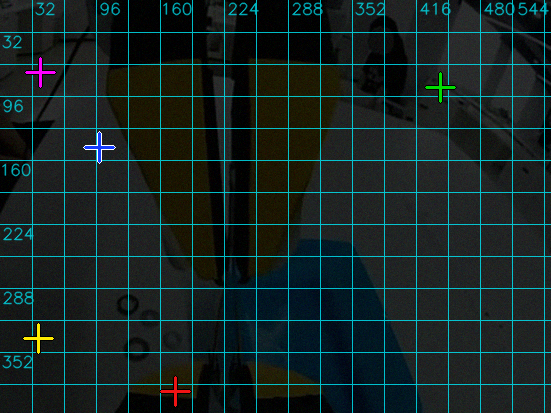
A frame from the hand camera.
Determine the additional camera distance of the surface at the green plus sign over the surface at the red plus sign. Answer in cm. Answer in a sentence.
Depth difference is 292.3 cm.
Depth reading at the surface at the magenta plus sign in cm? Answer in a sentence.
It's about 230.9 cm away.
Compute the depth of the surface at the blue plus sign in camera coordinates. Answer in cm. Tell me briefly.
Depth: 36.4 cm.
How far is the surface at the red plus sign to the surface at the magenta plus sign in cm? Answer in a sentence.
That's roughly 355.3 cm.
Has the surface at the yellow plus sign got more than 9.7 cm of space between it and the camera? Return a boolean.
true
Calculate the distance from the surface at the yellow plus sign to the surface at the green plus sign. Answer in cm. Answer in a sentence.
I get 379.9 cm.
